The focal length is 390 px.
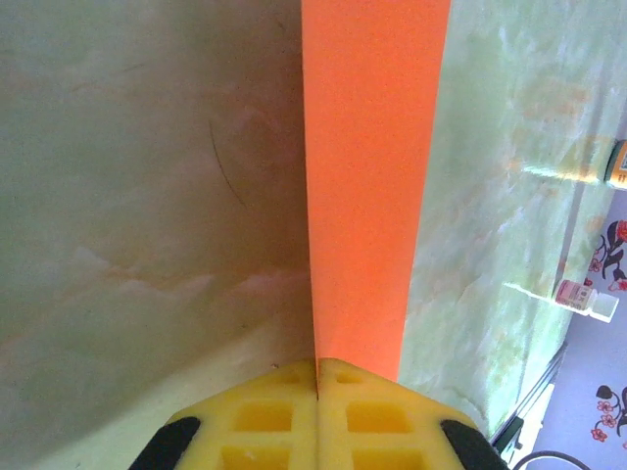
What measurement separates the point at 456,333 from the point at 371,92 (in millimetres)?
165

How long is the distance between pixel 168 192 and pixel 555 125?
255 millimetres

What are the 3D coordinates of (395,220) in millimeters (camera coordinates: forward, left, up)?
(136, -29, 5)

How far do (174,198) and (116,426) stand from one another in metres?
0.05

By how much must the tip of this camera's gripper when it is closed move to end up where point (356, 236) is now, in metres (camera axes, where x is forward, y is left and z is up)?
(0.028, -0.012, 0.029)

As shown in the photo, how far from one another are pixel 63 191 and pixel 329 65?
0.07 m

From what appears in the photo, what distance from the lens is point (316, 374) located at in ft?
0.26

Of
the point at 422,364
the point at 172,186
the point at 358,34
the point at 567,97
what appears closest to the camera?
the point at 172,186

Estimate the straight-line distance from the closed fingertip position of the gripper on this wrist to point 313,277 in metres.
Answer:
0.03

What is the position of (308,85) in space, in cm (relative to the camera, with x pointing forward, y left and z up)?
(9.6, 0.1, 3.7)

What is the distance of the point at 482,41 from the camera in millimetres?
149

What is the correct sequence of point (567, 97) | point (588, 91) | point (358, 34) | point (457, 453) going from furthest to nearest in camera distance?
point (588, 91) > point (567, 97) > point (358, 34) > point (457, 453)

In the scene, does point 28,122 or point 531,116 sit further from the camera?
point 531,116

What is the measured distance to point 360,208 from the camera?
0.397 feet

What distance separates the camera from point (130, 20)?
0.07 metres

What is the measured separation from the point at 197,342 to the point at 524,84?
193 mm

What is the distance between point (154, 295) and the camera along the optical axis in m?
0.08

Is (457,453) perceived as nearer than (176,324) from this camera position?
Yes

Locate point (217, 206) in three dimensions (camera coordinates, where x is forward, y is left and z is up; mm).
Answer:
(87, 22, 6)

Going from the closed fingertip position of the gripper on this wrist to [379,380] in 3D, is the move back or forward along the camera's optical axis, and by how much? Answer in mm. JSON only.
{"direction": "back", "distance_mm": 18}

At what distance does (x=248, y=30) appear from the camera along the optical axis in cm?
8.0

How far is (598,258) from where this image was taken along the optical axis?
0.56 metres

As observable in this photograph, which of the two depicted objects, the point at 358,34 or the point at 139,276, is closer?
the point at 139,276

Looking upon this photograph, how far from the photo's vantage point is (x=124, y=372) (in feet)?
0.27

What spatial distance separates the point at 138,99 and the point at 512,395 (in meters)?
0.47

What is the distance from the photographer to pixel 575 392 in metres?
0.62

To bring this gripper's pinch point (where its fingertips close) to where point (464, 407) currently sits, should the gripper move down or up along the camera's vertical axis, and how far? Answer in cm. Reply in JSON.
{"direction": "down", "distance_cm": 10.1}
